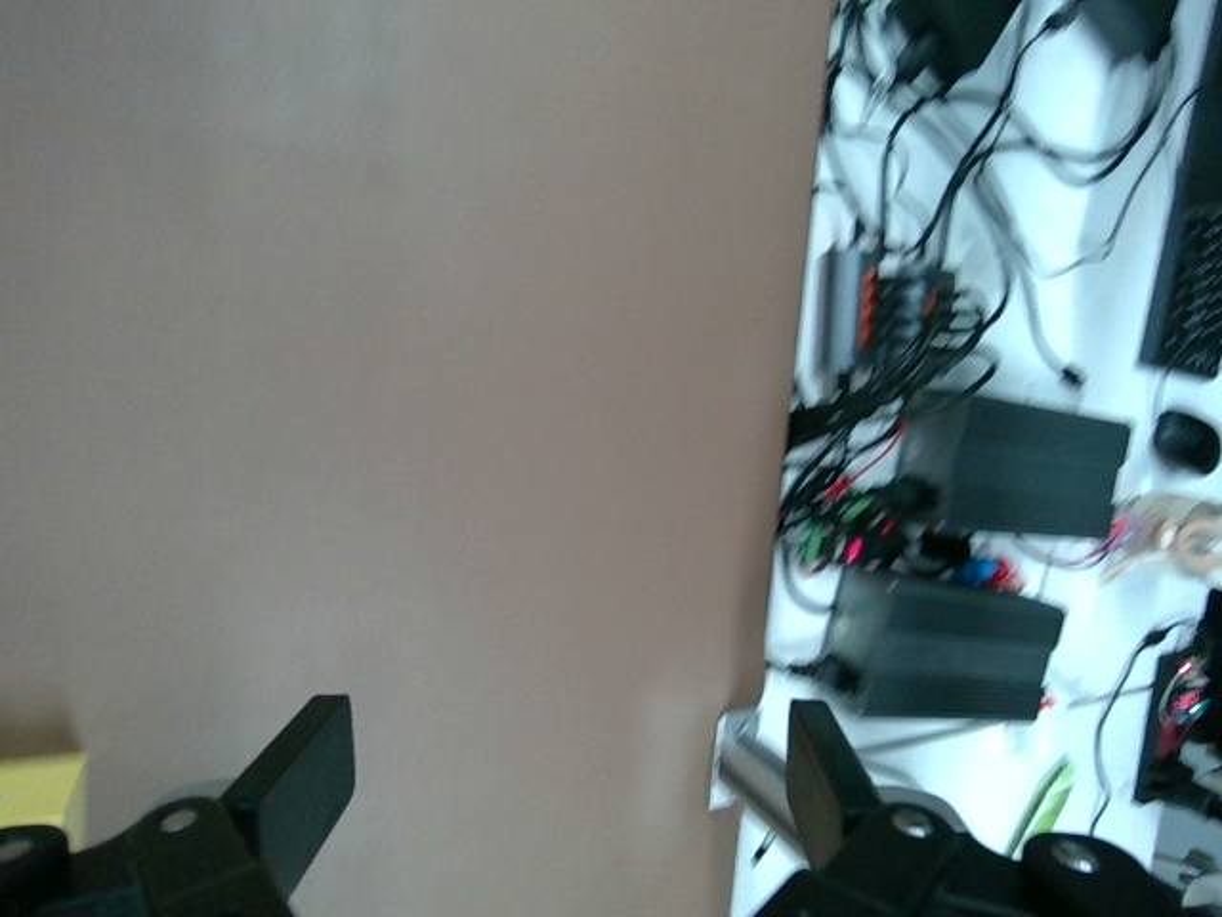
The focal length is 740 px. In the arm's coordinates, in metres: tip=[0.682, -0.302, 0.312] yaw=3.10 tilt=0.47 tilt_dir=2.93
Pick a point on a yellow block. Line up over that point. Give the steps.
Yellow block: at (41, 788)
Going straight down, the gripper lands at: (362, 497)
Gap right in the picture ≈ -0.173 m
Gap up in the picture ≈ -0.135 m
Picture right, in the arm's axes = (cos(yaw), sin(yaw)) = (cos(3.10), sin(3.10)) = (-0.999, 0.042)
Picture up, in the arm's axes = (-sin(yaw), cos(yaw)) = (-0.042, -0.999)
Move = gap right × picture right + gap up × picture up = -0.173 × (-0.999, 0.042) + (-0.135) × (-0.042, -0.999) = (0.178, 0.128) m
New position = tip + move = (0.682, -0.302) + (0.178, 0.128) = (0.860, -0.174) m
Distance to move = √(0.178² + 0.128²) = 0.219 m
Lined up to begin with (within 0.02 m)? 0.219 ≥ 0.02, so no
